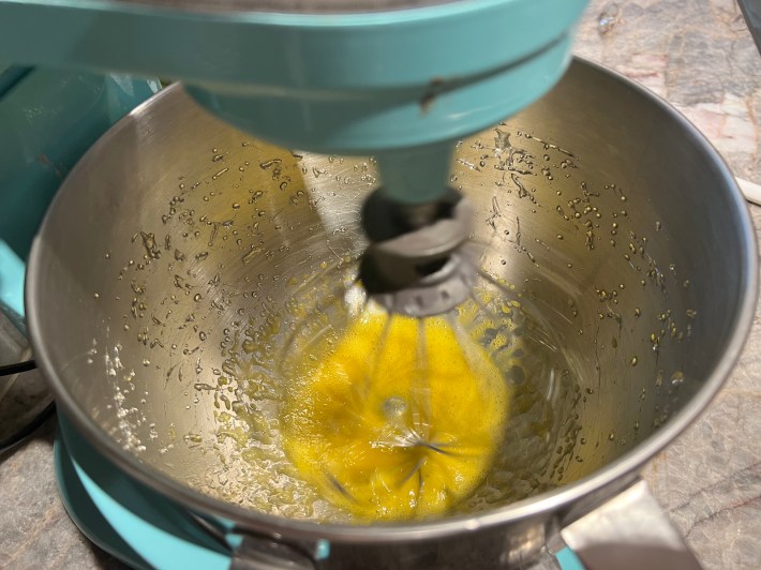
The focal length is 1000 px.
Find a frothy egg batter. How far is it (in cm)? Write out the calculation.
Location: (396, 417)
Opposite edges: (284, 445), (507, 391)
Apparent size = sqrt((507 - 284)**2 + (445 - 391)**2) = 229 px
True size ~ 9.3 cm
Depth = focal length * true size / apparent size = 1000 * 9.3 / 229 = 40.6 cm
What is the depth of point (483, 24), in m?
0.21
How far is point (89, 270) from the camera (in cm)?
34.3
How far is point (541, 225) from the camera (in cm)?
41.7
